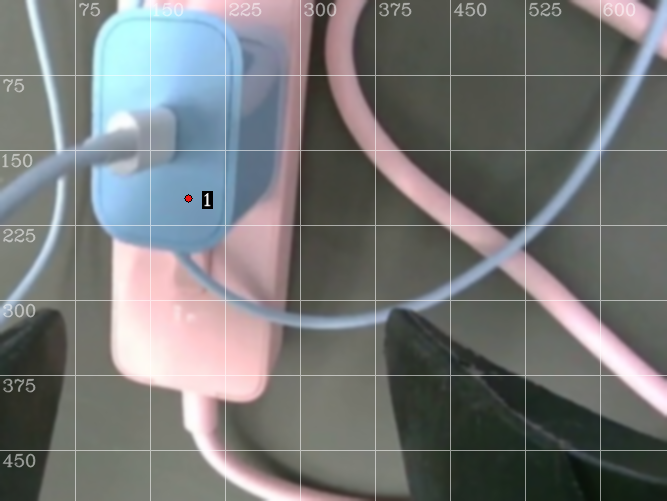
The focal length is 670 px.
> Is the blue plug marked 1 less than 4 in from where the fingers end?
yes
